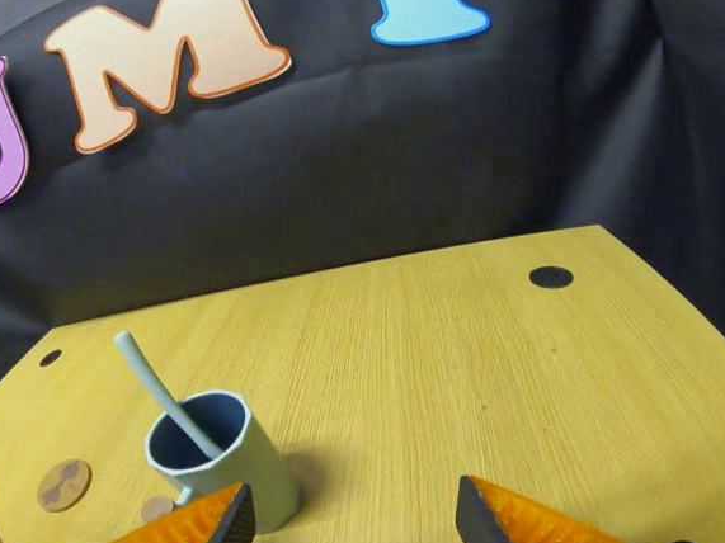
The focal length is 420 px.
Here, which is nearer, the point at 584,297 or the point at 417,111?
the point at 584,297

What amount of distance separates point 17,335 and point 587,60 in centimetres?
126.4

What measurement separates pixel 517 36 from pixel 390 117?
10.12 inches

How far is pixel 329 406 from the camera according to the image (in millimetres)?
347

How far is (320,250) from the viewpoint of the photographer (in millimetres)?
631

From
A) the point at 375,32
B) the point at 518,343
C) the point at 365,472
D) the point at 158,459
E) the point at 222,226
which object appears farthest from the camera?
the point at 222,226

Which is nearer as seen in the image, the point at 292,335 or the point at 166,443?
the point at 166,443

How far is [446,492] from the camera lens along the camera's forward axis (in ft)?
0.758

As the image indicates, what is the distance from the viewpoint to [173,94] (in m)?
0.493

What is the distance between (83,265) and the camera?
596 mm

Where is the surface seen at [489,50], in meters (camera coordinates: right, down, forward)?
(0.185, -0.376, 0.495)

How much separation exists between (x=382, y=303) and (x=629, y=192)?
49.1 cm

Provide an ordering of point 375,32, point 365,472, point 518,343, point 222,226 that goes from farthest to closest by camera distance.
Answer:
point 222,226 → point 375,32 → point 518,343 → point 365,472

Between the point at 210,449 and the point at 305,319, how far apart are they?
0.290 m

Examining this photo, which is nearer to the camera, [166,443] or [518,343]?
[166,443]

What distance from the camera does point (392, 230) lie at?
0.621 meters

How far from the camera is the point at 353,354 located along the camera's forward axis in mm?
416

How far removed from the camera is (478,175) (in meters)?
0.584

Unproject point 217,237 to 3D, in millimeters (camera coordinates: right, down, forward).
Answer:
(-225, -64, 608)

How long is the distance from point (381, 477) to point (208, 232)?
49.1 centimetres

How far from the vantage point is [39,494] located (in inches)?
10.44

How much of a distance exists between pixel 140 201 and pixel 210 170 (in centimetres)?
13.1

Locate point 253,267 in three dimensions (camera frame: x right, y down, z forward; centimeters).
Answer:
(-17.4, -1.0, 63.7)
